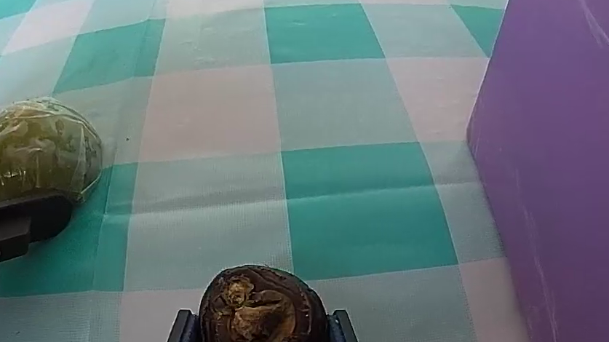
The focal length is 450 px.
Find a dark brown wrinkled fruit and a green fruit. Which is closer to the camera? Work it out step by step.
Dark brown wrinkled fruit: at (263, 332), depth ≈ 10.6 cm
Green fruit: at (34, 161), depth ≈ 14.5 cm
Depths: 10.6 < 14.5
Answer: dark brown wrinkled fruit
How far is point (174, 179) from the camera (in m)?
0.169
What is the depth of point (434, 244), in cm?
14.6
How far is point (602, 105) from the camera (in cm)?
7.5
